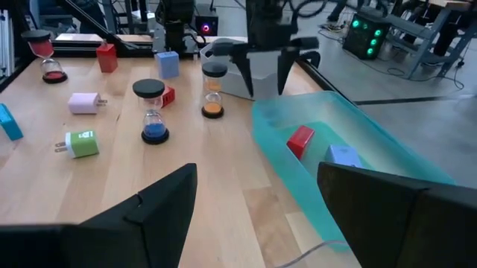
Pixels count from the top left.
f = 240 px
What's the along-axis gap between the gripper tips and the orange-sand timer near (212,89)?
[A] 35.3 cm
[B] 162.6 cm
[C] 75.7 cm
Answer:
[A]
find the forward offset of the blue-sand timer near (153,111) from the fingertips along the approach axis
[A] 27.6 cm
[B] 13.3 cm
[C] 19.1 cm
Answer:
[A]
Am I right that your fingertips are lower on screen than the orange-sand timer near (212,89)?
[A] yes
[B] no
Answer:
[A]
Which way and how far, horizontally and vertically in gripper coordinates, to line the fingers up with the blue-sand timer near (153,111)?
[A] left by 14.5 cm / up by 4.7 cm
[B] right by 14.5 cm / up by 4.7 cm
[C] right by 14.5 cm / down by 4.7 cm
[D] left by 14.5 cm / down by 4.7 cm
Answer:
[D]
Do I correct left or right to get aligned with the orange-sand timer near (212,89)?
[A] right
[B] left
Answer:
[B]
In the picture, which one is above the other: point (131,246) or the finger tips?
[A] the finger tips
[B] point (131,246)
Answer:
[A]
